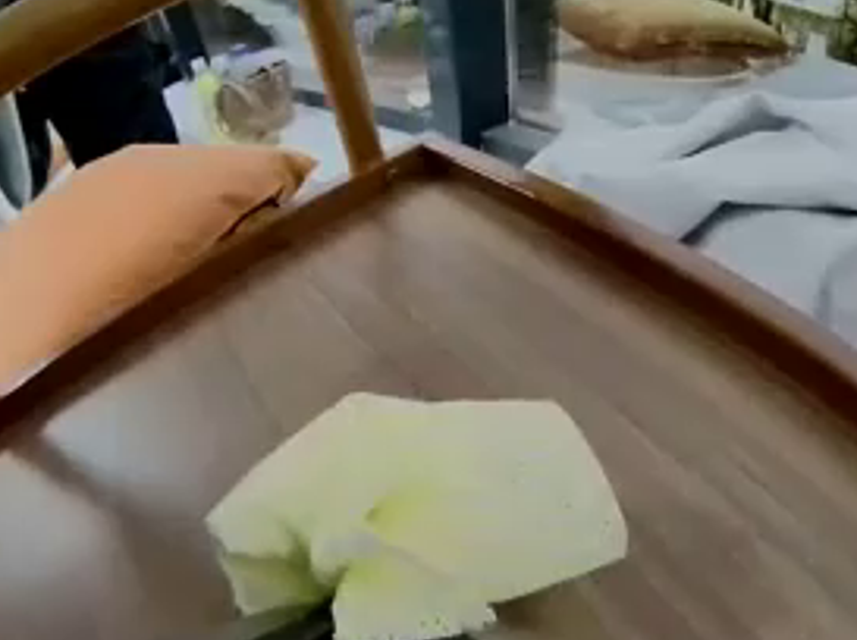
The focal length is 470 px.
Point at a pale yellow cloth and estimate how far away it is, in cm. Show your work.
Location: (422, 512)
Edges: (231, 578), (588, 448)
Size in pixels = √((588 − 231)² + (578 − 448)²) = 380 px
True size ≈ 8.8 cm
Depth = focal length × true size / size in pixels = 470 × 8.8 / 380 = 10.9 cm
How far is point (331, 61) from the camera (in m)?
0.19
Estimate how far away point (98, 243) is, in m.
0.50
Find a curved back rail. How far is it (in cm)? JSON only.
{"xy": [120, 1], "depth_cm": 13.0}
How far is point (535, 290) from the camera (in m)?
0.16
